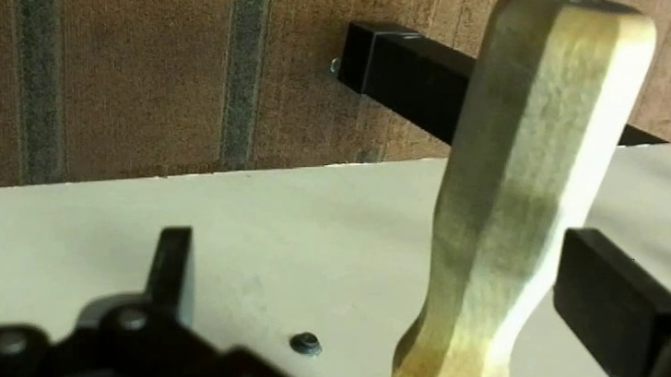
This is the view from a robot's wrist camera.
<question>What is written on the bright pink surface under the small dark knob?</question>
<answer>The surface is pale grey-white, not pink, and no writing is visible.</answer>
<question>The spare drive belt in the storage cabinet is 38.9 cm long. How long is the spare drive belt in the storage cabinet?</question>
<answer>The spare drive belt is 38.9 cm long.</answer>
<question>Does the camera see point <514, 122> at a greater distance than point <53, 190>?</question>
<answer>no</answer>
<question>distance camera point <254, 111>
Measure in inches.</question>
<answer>43.6 inches</answer>
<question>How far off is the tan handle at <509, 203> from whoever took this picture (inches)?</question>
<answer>6.7 inches</answer>
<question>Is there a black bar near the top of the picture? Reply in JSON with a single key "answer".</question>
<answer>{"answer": "yes"}</answer>
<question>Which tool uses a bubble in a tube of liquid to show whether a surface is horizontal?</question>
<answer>A spirit level</answer>
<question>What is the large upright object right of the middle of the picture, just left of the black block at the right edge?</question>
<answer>It is a wooden handle with flat, angled sides.</answer>
